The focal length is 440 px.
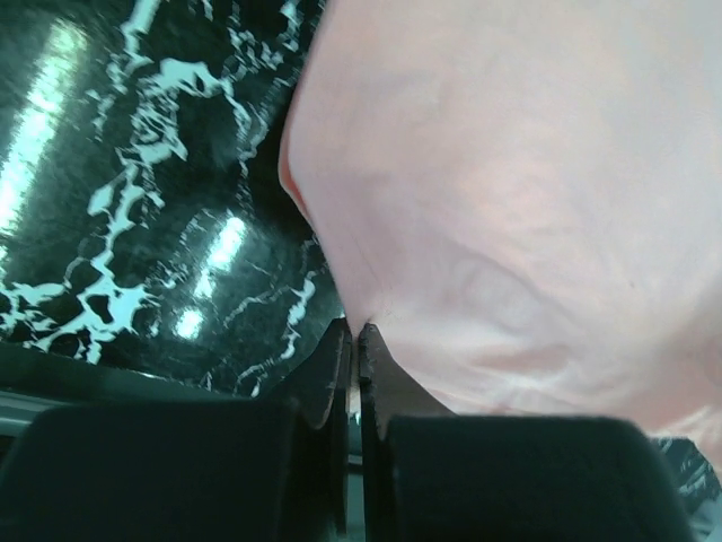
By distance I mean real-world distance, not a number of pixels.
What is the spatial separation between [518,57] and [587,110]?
0.222ft

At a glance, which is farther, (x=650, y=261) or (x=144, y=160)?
(x=650, y=261)

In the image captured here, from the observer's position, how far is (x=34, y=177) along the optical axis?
7.32 inches

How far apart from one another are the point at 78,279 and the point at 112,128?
0.074 metres

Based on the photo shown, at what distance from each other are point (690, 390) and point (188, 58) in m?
0.486

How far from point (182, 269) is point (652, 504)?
0.742 ft

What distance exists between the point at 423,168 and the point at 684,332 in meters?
0.326

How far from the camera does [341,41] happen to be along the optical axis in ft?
0.689

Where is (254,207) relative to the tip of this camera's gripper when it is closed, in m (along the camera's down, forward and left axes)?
(-0.054, 0.077, 0.054)

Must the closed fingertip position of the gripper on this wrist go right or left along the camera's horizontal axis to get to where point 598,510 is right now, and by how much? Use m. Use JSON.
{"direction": "right", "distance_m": 0.018}

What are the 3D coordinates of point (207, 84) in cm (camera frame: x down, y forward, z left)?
(-8.6, 19.6, 7.0)

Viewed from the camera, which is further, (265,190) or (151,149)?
(265,190)

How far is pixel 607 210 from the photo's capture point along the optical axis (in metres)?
0.322

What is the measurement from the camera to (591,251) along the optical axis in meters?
0.331

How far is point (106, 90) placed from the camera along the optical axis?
0.183 metres

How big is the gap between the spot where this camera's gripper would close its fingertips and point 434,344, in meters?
0.162

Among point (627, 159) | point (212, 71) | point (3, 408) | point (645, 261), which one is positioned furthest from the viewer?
point (645, 261)

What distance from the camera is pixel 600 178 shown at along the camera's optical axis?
12.14 inches

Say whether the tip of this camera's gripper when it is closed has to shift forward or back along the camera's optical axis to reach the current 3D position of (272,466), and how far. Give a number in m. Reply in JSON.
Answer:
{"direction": "back", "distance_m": 0.115}

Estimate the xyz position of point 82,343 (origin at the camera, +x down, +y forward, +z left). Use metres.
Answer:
(0.035, 0.221, 0.142)

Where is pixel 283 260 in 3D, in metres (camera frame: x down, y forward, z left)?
(-0.008, 0.244, 0.044)

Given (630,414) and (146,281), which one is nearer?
(146,281)

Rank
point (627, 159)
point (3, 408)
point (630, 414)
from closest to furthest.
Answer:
point (3, 408), point (627, 159), point (630, 414)

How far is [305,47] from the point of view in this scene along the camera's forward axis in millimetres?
205

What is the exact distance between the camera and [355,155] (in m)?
0.237

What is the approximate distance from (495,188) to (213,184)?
171mm

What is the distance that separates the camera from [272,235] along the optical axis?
236mm
